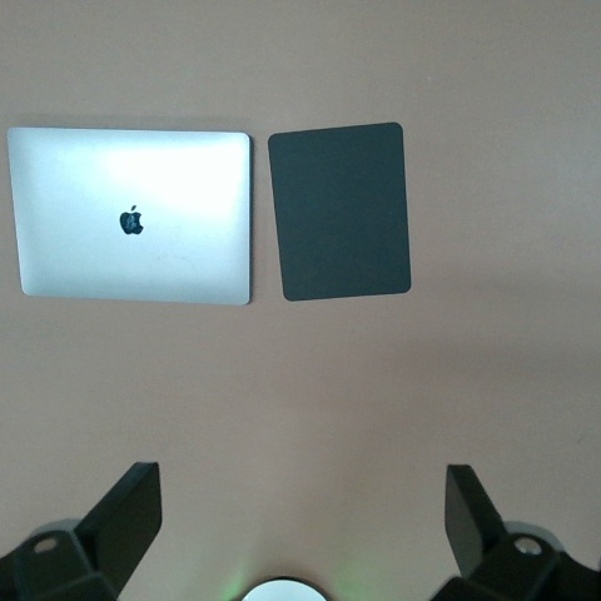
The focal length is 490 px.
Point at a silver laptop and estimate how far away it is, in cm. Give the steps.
Pixel: (133, 215)
Opposite edges: (16, 212), (250, 219)
Span in the image = sqrt((250 - 16)**2 + (219 - 212)**2) = 234 px
Real span ~ 30.6 cm
Depth = focal length * real span / span in the image = 490 * 30.6 / 234 = 64.1 cm
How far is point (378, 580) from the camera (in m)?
0.707
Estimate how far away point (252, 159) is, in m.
0.598
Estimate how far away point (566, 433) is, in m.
0.650
